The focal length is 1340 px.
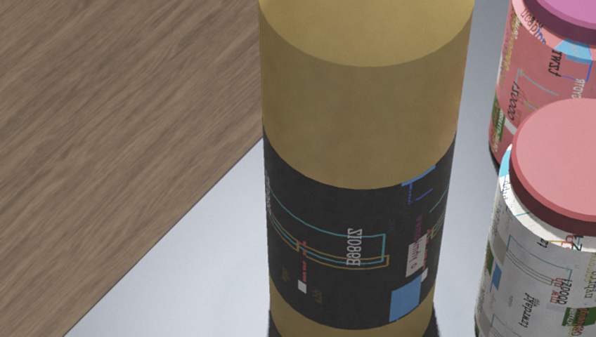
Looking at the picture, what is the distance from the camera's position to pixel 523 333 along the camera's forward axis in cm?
65.4

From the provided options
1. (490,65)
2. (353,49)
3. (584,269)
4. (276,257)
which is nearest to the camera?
(353,49)

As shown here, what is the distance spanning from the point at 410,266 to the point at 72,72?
4.699 feet

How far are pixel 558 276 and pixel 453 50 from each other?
0.136m

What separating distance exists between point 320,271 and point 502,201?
0.300ft

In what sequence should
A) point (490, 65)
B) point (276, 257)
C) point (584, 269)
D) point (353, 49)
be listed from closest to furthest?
point (353, 49) < point (584, 269) < point (276, 257) < point (490, 65)

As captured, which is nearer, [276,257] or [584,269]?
[584,269]

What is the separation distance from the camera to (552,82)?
69.0 cm

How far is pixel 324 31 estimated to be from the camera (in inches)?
20.08

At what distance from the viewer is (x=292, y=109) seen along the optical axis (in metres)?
0.549

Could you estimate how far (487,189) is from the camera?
0.767m

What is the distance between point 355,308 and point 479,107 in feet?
0.678

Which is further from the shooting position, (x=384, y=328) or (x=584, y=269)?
(x=384, y=328)

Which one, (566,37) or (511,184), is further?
(566,37)

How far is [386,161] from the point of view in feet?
1.834

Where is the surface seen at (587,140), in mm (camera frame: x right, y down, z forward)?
(130, -13, 601)

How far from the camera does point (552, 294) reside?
61.9 centimetres

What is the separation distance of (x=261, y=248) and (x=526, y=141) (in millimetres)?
196

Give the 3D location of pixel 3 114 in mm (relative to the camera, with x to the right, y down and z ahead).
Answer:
(-429, -79, 1948)

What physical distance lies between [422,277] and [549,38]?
13.8 centimetres

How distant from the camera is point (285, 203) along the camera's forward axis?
23.89 inches

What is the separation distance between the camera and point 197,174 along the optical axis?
1876 mm

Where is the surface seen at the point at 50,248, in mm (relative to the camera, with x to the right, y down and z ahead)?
(-333, 108, 1799)
